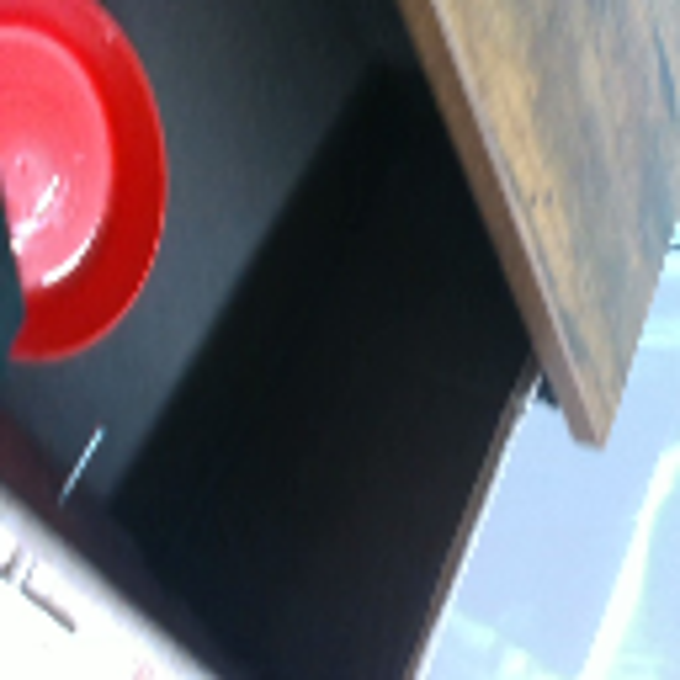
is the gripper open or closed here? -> can't tell from this view
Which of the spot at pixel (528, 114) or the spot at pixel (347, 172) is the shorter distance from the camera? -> It looks like the spot at pixel (528, 114) is nearer.
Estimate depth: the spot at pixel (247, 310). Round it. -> 44 centimeters from the camera.
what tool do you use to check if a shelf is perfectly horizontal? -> a spirit level
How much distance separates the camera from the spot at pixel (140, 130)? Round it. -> The depth is 35 centimeters.
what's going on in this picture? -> it's a slightly blurry close-up of a shiny red dish on a dark surface, with a wooden board edge at the upper right and a pale, glossy area at the lower right.
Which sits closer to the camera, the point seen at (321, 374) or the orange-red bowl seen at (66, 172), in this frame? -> The orange-red bowl.
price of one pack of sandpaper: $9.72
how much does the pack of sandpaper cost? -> the pack of sandpaper costs $9.72.
